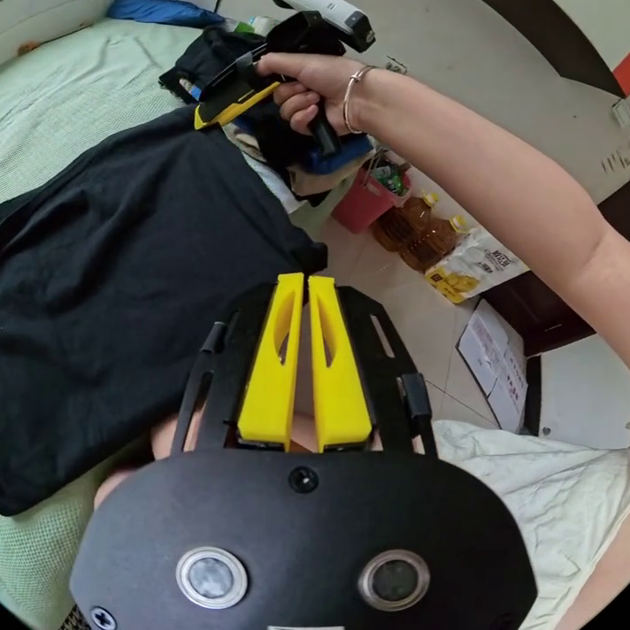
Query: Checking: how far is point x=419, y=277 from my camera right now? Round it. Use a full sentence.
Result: The distance from the camera to point x=419, y=277 is 138cm.
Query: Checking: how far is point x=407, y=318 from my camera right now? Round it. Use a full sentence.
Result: The distance from the camera to point x=407, y=318 is 124cm.
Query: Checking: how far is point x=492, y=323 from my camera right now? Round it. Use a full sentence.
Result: The distance from the camera to point x=492, y=323 is 164cm.
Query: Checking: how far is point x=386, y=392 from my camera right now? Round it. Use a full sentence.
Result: The distance from the camera to point x=386, y=392 is 8cm.
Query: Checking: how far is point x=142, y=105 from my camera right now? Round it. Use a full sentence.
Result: The distance from the camera to point x=142, y=105 is 34cm.
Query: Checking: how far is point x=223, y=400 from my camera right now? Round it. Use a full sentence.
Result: The distance from the camera to point x=223, y=400 is 7cm.
